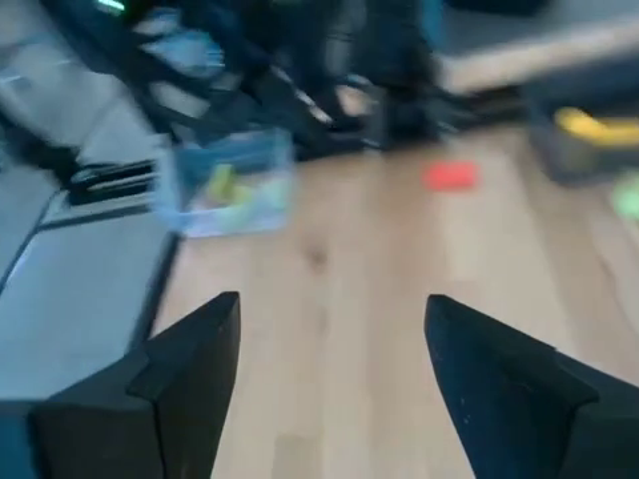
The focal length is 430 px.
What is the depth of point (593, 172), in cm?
48.7
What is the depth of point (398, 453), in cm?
38.5
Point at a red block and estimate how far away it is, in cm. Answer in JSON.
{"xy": [451, 173], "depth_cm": 55.8}
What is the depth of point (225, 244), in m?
0.627
